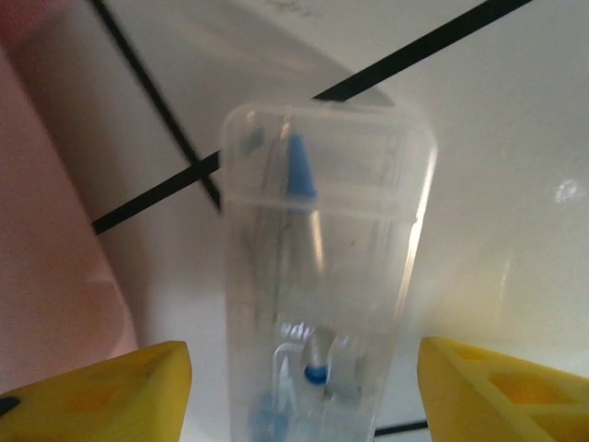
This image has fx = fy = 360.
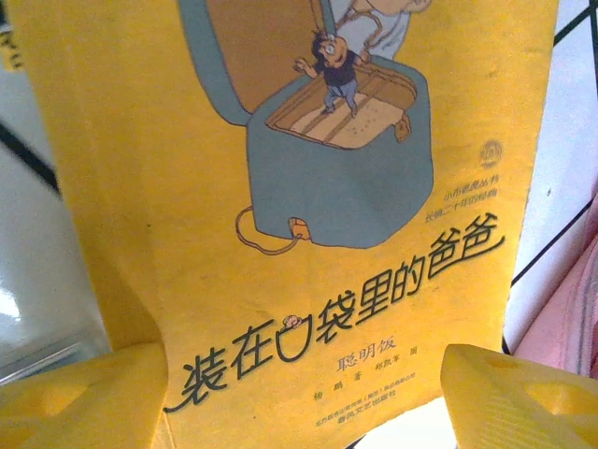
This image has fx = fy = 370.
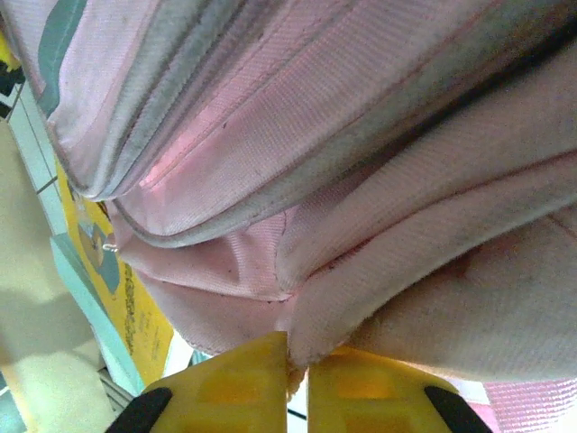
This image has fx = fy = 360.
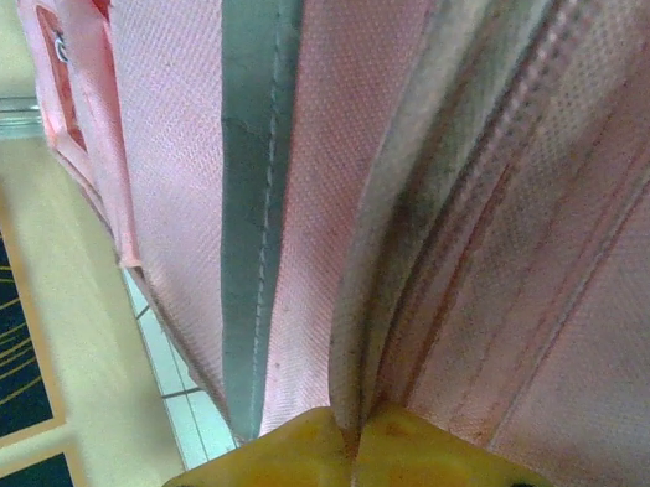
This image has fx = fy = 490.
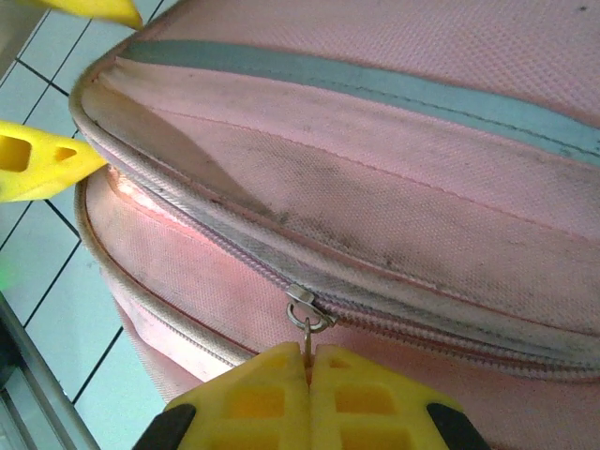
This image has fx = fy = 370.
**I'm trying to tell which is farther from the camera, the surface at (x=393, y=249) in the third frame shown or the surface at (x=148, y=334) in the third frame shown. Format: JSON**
{"value": "surface at (x=148, y=334) in the third frame shown"}

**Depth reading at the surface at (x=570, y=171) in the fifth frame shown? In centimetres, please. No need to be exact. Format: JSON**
{"value_cm": 8}

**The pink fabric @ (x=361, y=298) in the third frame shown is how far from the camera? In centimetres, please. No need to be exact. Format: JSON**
{"value_cm": 7}

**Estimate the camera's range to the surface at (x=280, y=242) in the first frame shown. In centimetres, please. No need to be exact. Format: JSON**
{"value_cm": 9}

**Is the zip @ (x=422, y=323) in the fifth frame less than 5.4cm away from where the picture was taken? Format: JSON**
{"value": false}

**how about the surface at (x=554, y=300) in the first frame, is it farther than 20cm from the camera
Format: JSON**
{"value": false}

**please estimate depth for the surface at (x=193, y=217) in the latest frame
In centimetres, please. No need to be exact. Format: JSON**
{"value_cm": 10}

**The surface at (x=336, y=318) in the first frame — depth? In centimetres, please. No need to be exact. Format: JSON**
{"value_cm": 10}

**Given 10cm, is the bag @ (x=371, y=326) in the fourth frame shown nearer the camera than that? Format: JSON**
{"value": true}

